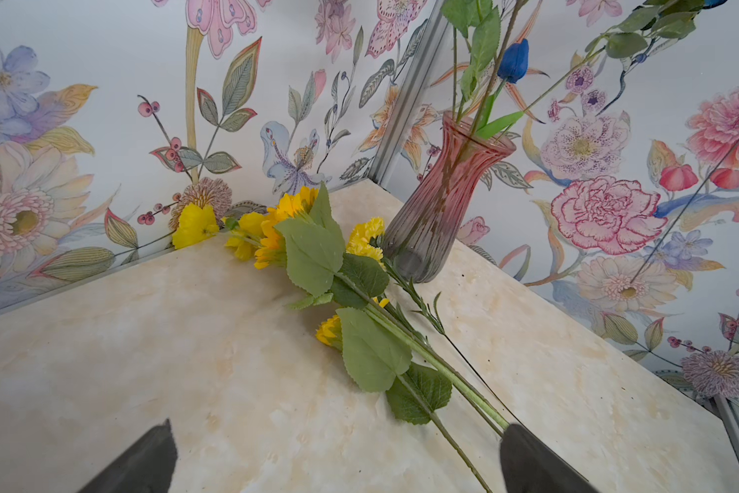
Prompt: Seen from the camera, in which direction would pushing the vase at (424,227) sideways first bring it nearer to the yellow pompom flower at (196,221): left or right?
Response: left

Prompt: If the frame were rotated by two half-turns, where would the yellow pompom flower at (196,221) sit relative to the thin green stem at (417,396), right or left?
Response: left

